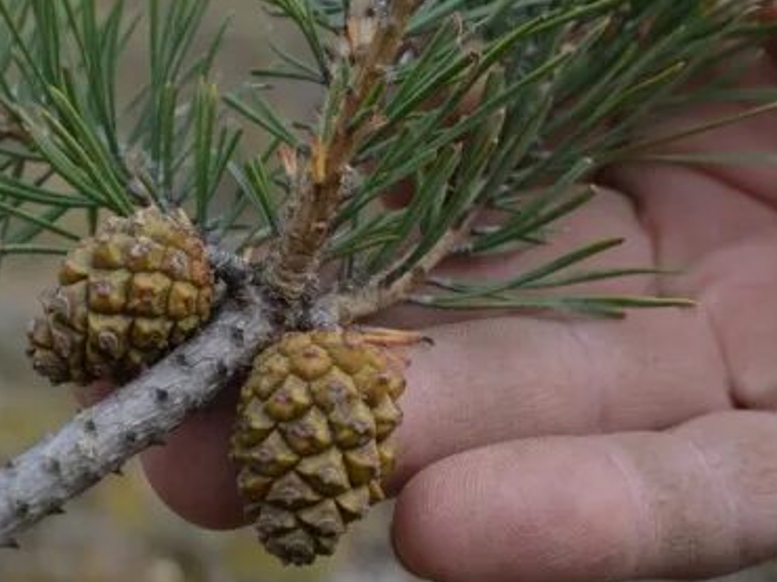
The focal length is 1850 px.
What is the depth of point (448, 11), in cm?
22.6
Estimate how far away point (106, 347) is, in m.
0.21
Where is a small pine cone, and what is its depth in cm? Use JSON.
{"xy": [318, 435], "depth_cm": 21.5}
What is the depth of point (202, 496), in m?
0.25
